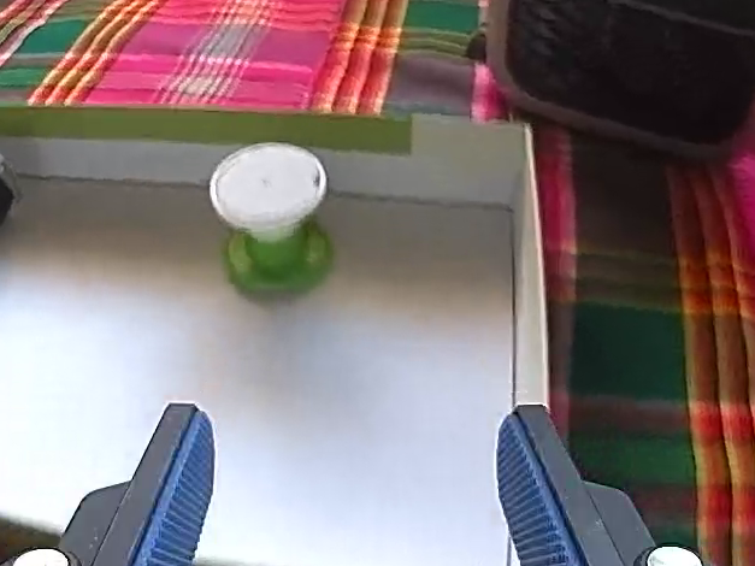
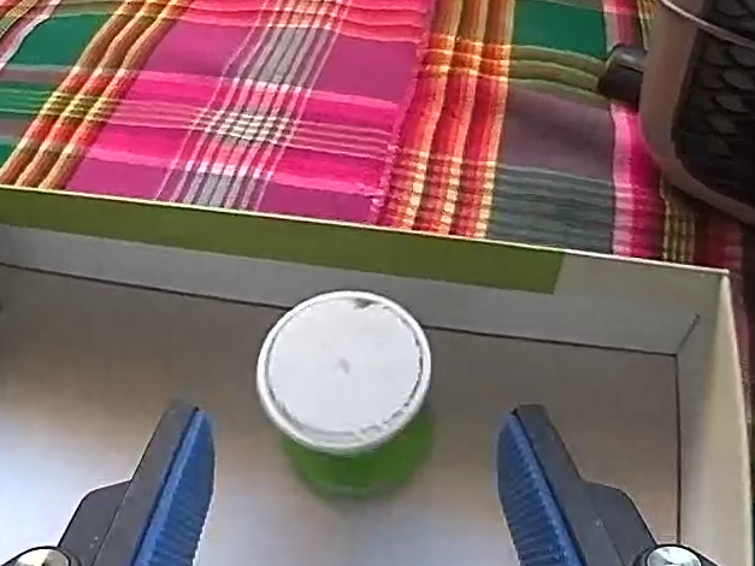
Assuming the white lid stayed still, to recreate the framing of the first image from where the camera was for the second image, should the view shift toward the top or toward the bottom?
toward the bottom
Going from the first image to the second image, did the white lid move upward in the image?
no
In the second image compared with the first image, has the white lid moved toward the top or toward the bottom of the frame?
toward the bottom
